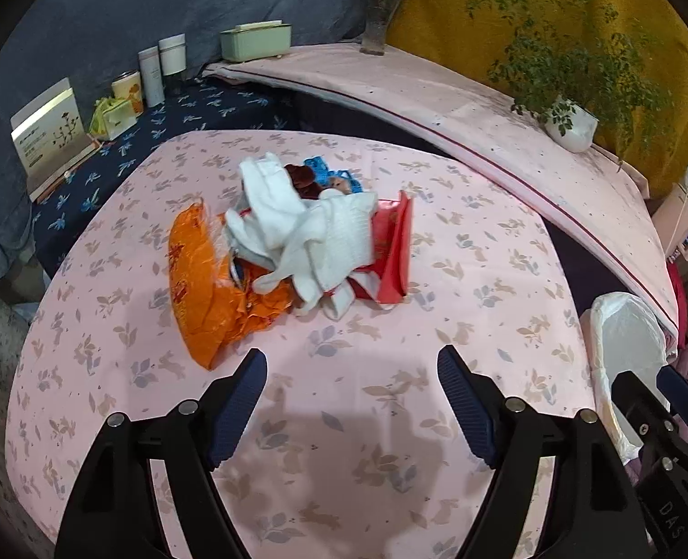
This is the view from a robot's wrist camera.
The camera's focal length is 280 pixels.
- Tell me: the spot at pixel (x=431, y=102) or the spot at pixel (x=226, y=163), which is nearer the camera?
- Going with the spot at pixel (x=226, y=163).
- Along the viewing direction, how far away is the spot at pixel (x=217, y=365)?
- 20.0cm, roughly.
- i need the depth for the spot at pixel (x=343, y=153)
- Roughly 37.5cm from the viewpoint.
- The spot at pixel (x=396, y=137) — depth?
- The spot at pixel (x=396, y=137) sits about 45.4cm away.
- what depth is the spot at pixel (x=409, y=56) at
- Maybe 83.8cm.
- distance the spot at pixel (x=226, y=163) and the spot at pixel (x=409, y=56)
- Roughly 97.9cm in a straight line.
